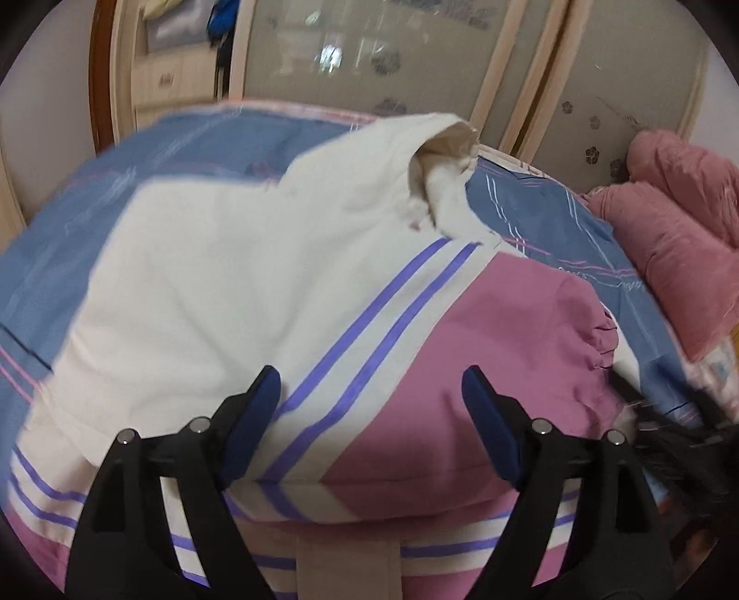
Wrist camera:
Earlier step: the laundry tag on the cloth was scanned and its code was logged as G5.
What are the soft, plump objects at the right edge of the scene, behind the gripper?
They are pillows or cushions.
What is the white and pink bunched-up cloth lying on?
On the bed
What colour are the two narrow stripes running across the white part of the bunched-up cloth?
The two stripes are purple.
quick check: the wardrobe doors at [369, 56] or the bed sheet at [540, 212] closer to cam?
the bed sheet
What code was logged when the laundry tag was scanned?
The logged code was G5.
